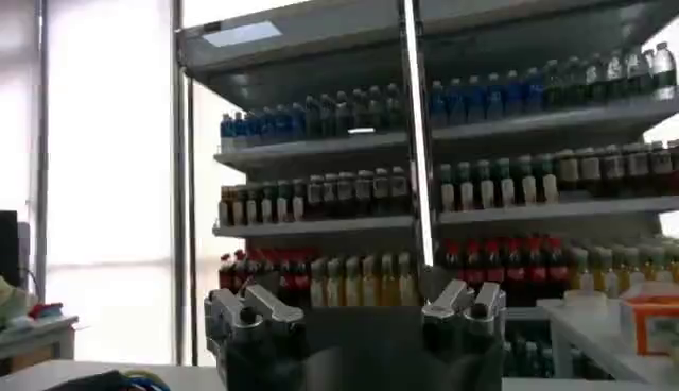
- Measure how far the spot at pixel 246,168 and the spot at pixel 320,153 are from each other. In centimeters, please.
- ~48 centimetres
- Estimate how far from the lens the spot at pixel 246,168 is. In centimeters, please.
- ~181 centimetres
- Distance to the spot at pixel 342,241 exceeds distance to the spot at pixel 557,337 by how much? In centimeters, please.
- ~73 centimetres
- Need depth of the spot at pixel 490,162 from the camera. In centimeters, please.
- ~135 centimetres
- How far is the spot at pixel 58,33 from me, looking through this camera? In centimeters, please.
- ~271 centimetres
- I want to know how far the spot at pixel 553,240 is from the camera. In centimeters, please.
- ~128 centimetres
- If I'm looking through this camera, how far away is the spot at pixel 320,153? In centimeters, please.
- ~155 centimetres
